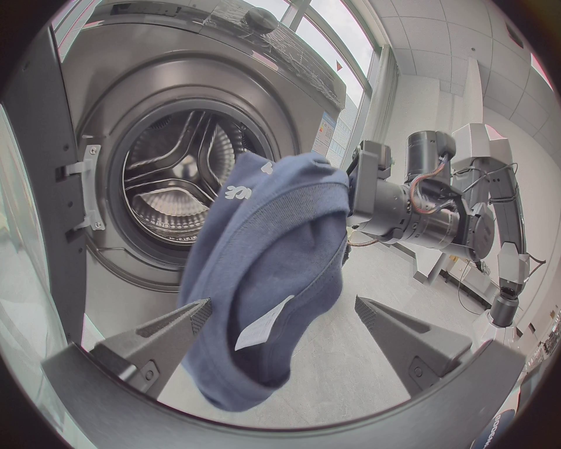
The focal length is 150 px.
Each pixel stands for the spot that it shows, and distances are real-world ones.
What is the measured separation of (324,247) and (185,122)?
0.54m

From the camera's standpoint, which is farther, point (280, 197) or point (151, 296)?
point (151, 296)

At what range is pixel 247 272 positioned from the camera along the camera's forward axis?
9.4cm

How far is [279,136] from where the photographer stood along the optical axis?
28.6 centimetres

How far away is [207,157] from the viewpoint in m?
0.45

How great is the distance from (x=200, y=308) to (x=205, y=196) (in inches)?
20.26

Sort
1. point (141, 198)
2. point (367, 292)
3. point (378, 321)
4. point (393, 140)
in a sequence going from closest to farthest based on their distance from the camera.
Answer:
point (378, 321) → point (141, 198) → point (367, 292) → point (393, 140)

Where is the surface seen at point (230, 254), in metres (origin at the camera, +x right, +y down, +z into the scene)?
(-0.033, 0.020, 0.096)

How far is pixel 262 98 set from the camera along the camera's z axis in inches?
8.84

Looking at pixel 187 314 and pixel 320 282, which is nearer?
pixel 187 314

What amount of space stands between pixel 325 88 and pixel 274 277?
40.0 cm

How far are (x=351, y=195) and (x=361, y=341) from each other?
0.74 metres

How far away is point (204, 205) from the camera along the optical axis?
0.53 metres

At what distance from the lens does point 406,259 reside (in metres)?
1.79

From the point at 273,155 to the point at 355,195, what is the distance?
9.41 inches

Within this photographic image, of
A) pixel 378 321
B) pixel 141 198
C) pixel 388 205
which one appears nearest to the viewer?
pixel 378 321

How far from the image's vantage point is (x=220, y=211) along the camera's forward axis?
121mm

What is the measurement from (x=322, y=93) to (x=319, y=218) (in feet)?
1.16

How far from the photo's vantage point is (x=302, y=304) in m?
0.09

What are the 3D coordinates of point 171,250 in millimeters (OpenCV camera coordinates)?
(-241, 57, 289)

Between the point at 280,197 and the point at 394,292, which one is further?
the point at 394,292

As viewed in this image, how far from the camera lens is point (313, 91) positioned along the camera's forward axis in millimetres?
262

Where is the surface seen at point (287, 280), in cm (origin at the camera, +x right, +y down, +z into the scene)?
(0.5, 3.5, 9.2)
